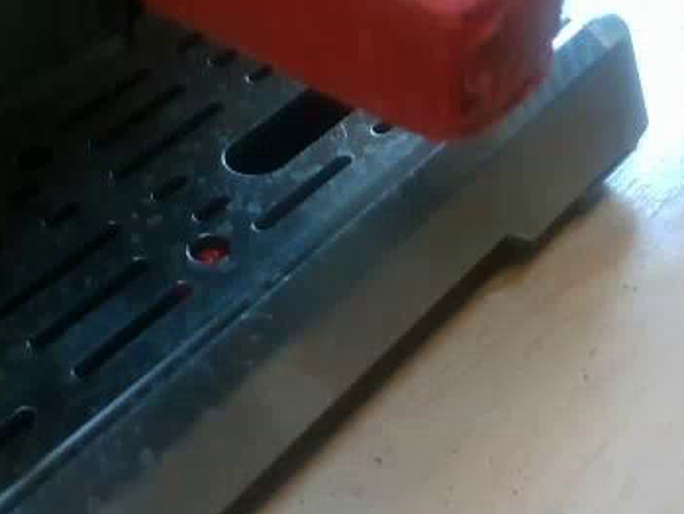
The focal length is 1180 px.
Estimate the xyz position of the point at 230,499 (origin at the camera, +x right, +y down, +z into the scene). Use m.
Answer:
(-0.026, 0.056, 0.277)

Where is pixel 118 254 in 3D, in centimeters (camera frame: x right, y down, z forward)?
(-5.6, -0.1, 29.6)

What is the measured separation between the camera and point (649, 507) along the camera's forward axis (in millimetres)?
295

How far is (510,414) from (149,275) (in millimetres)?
104

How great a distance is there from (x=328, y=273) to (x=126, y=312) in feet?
0.161

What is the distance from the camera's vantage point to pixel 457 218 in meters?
0.318

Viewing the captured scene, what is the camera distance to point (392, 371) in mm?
335

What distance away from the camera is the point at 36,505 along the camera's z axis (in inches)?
9.53

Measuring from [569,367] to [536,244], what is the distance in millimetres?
52

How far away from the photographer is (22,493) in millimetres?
243

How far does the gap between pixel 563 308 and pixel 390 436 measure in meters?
0.069

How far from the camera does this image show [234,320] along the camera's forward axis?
0.904 feet

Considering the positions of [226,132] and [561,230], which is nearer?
[226,132]

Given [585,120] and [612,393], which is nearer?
[612,393]

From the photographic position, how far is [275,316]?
0.279 meters

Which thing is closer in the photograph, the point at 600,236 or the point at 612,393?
the point at 612,393

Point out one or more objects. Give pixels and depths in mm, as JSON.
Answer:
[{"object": "slotted metal drip tray", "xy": [100, 295], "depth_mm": 286}, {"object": "wooden table", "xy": [651, 395], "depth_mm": 322}]

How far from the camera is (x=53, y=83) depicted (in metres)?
0.355
